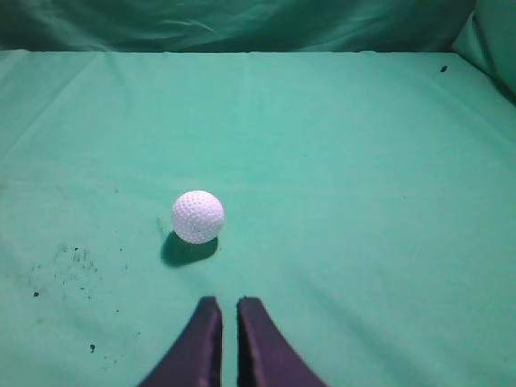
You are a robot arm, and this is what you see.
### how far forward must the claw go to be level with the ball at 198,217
7.3 inches along the approach axis.

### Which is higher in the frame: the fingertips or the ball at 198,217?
The ball at 198,217 is higher in the frame.

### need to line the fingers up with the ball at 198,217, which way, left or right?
My answer: left.

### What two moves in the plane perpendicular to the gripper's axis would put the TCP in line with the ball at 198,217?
Go 0.6 inches to the left and 2.8 inches down.

